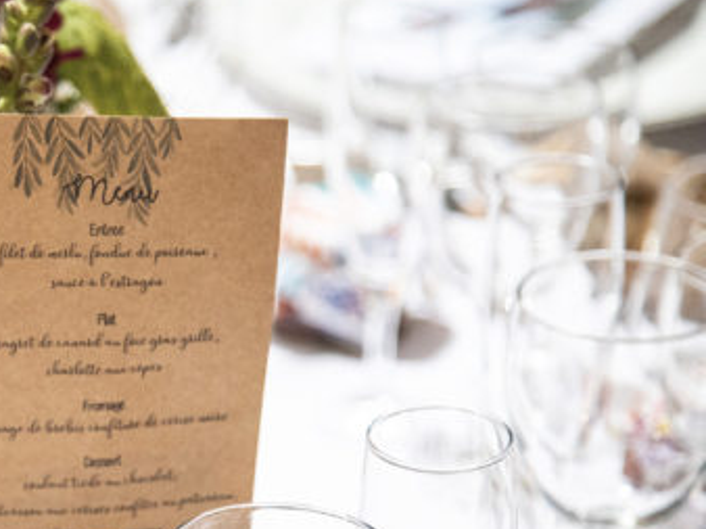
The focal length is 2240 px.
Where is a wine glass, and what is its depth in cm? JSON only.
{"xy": [381, 155], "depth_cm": 110.5}
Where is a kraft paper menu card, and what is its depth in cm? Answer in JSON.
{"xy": [86, 369], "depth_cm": 71.8}
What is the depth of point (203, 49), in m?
1.453
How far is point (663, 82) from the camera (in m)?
1.340
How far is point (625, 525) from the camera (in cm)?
86.0
